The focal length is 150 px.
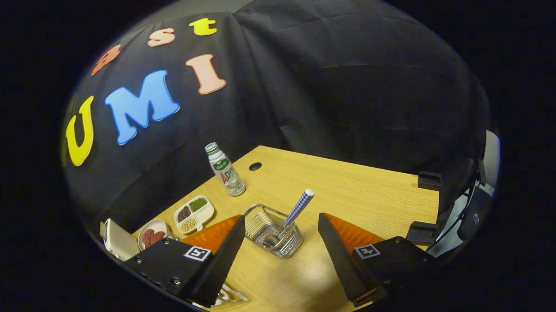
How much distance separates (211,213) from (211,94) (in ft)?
2.228

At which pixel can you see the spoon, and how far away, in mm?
(298,208), 154 mm

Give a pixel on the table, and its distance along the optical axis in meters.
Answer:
[361, 194], 0.309 meters

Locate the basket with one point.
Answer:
(272, 231)

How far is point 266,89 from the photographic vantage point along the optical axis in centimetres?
83.9

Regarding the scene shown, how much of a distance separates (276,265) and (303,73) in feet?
2.802

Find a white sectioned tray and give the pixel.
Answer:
(194,213)

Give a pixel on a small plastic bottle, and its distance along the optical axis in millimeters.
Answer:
[225,169], 399 millimeters

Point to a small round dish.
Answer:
[152, 234]

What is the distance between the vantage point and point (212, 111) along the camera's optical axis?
2.353 ft

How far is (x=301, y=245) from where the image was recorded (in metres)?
0.246

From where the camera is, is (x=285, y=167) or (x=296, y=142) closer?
(x=285, y=167)

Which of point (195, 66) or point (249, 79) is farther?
point (249, 79)

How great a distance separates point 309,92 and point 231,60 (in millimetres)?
550

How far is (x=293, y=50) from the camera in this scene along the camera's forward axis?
0.583 m

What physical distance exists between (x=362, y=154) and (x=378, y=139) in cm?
14.0

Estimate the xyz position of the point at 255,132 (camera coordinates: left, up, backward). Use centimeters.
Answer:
(14.0, 16.8, -92.5)

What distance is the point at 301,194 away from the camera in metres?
0.387

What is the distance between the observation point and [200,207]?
16.46 inches

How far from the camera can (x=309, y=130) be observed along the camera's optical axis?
0.849m

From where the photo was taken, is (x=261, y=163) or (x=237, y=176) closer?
(x=237, y=176)

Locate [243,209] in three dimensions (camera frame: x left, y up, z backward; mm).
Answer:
(102, -176, -398)

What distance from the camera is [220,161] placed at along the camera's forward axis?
15.20 inches
